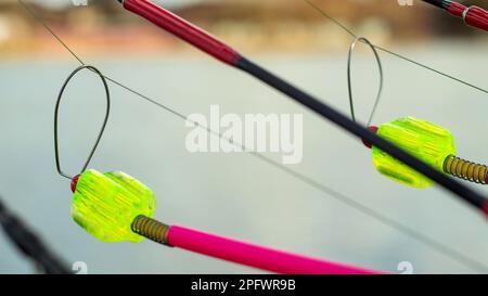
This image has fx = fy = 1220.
[request] What's the real length of the curved wire loop at (58, 113), longest dimension?
[reply] 0.044 meters or so.
[request] The yellow-green bite indicator at (415, 145) from the metal spring at (151, 229), distance?
[reply] The distance is about 0.122 meters.
[request] ok so the curved wire loop at (58, 113) and the metal spring at (151, 229), which one is further away from the camera in this shot
[reply] The curved wire loop is farther.
[request] camera to the yellow-green bite indicator at (415, 145) distance pls
[reply] 0.480 meters.
[request] Let me know whether the curved wire loop at (58, 113) exceeds 0.032 meters in width.
[reply] no
